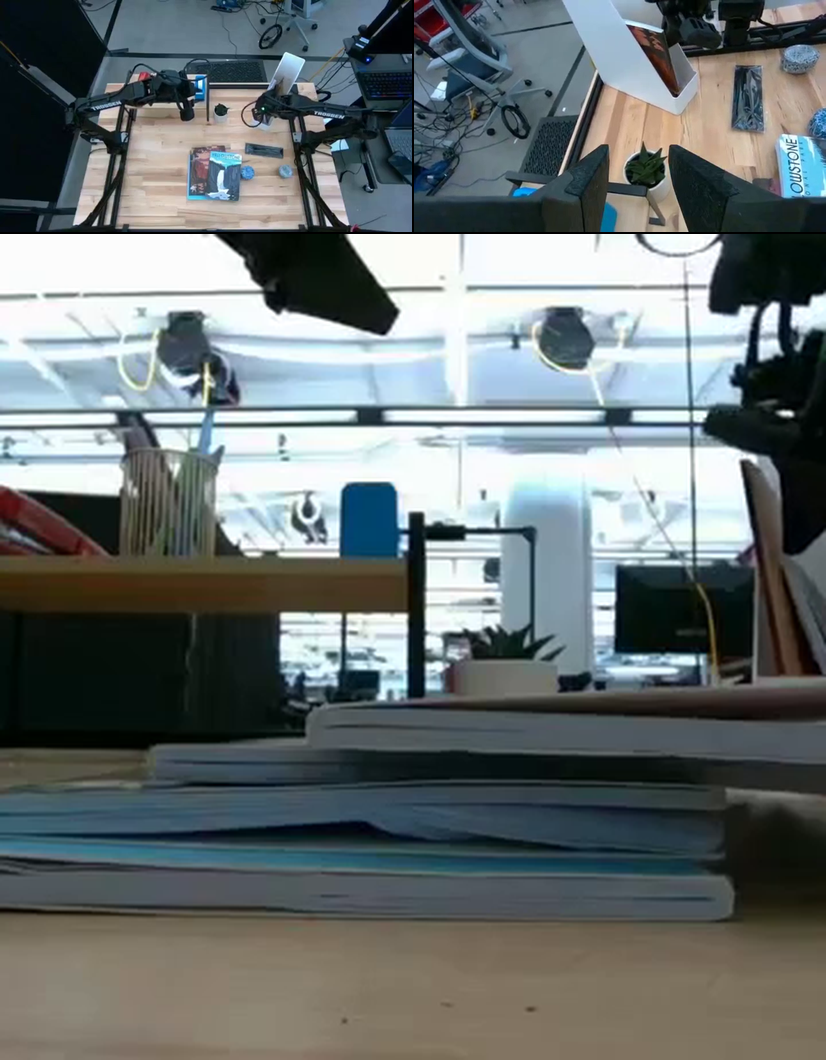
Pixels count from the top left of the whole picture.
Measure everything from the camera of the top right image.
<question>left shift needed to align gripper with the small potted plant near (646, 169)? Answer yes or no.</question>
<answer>no</answer>
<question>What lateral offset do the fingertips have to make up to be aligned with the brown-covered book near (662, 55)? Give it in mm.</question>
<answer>right 63 millimeters</answer>
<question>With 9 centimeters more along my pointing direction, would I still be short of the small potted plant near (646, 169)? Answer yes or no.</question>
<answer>yes</answer>
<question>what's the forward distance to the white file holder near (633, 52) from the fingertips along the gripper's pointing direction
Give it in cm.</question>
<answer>roughly 33.2 centimeters</answer>
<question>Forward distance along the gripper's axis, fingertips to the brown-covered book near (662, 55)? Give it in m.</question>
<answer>roughly 0.303 meters</answer>
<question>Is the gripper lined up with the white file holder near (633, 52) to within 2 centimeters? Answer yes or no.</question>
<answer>no</answer>
